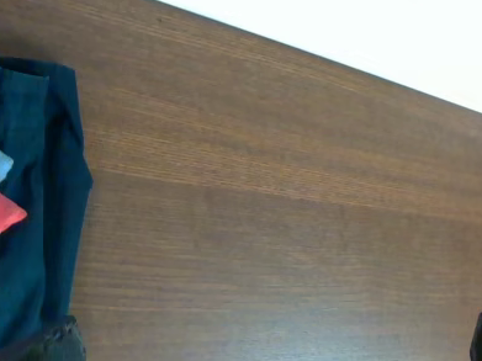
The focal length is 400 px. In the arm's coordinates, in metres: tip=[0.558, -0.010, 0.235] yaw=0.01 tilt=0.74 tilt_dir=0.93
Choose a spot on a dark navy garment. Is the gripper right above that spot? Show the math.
Dark navy garment: at (10, 95)
Going straight down, the gripper lands at: (125, 267)
Offset right in the image ~ -0.077 m
Offset up in the image ~ 0.105 m
Image right, in the arm's axes = (cos(yaw), sin(yaw)) = (cos(0.01), sin(0.01)) = (1.000, 0.010)
Image up, in the arm's axes = (-sin(yaw), cos(yaw)) = (-0.010, 1.000)
Move = offset right * image right + offset up * image up = -0.077 * (1.000, 0.010) + 0.105 * (-0.010, 1.000) = (-0.078, 0.104) m
Goal = tip + move = (0.558, -0.010) + (-0.078, 0.104) = (0.480, 0.094) m
Length of the move = sqrt((-0.078)**2 + 0.104**2) = 0.130 m
Lined up (within 0.02 m)? 0.130 >= 0.02, so no
